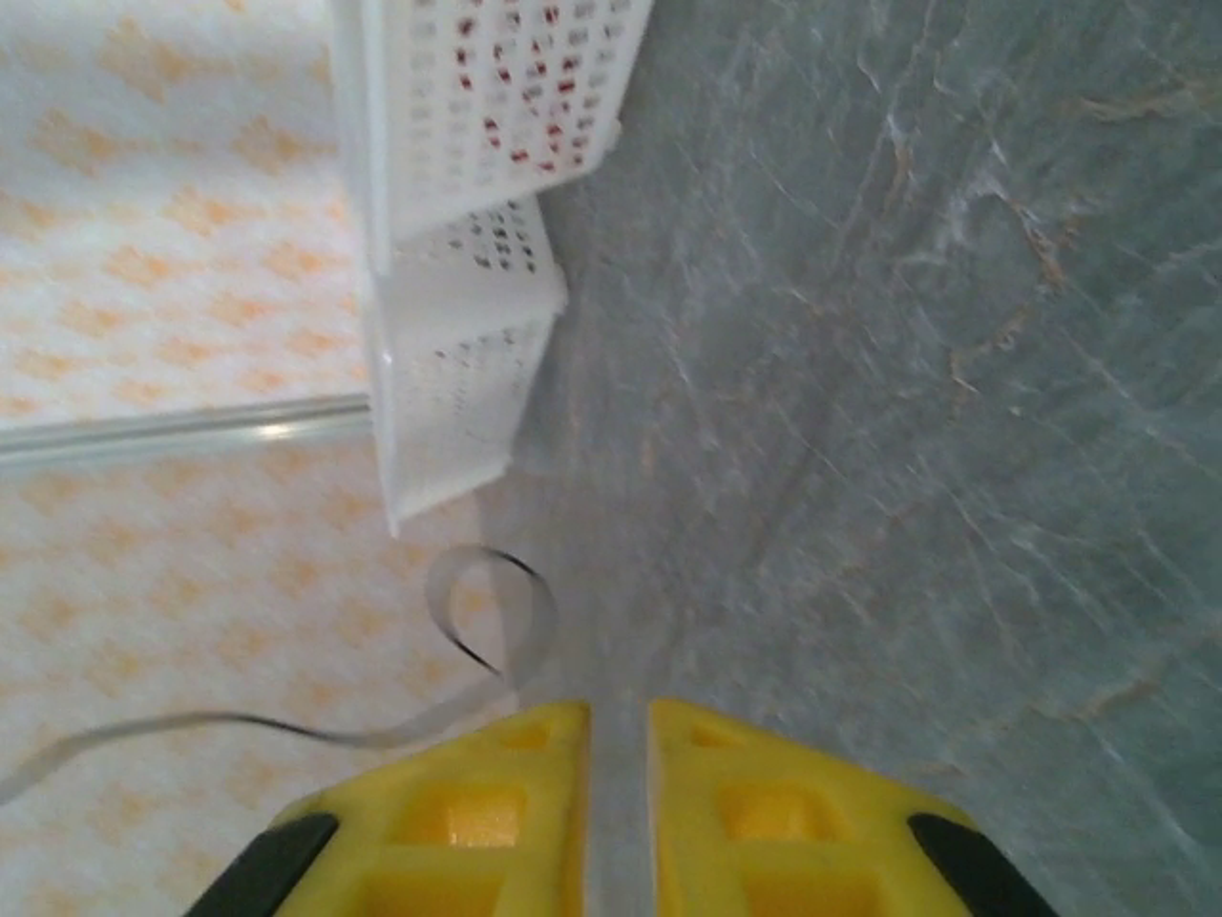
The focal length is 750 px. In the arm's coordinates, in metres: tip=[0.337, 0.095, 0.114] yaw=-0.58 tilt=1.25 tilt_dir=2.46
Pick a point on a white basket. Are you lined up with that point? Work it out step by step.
White basket: pixel (478, 104)
Where the gripper would land if lowered vertically: (1182, 598)
Error right in the image ≈ -0.210 m
Error up in the image ≈ 0.089 m
Image right, in the arm's axes = (cos(yaw), sin(yaw)) = (cos(-0.58), sin(-0.58)) = (0.836, -0.548)
Image up, in the arm's axes = (-sin(yaw), cos(yaw)) = (0.548, 0.836)
Move = error right · image right + error up · image up = -0.210 · (0.836, -0.548) + 0.089 · (0.548, 0.836) = (-0.127, 0.189) m
Target = tip + move = (0.337, 0.095) + (-0.127, 0.189) = (0.210, 0.284) m
Length of the move = √((-0.127)² + 0.189²) = 0.228 m
Lined up (within 0.02 m)? 0.228 ≥ 0.02, so no
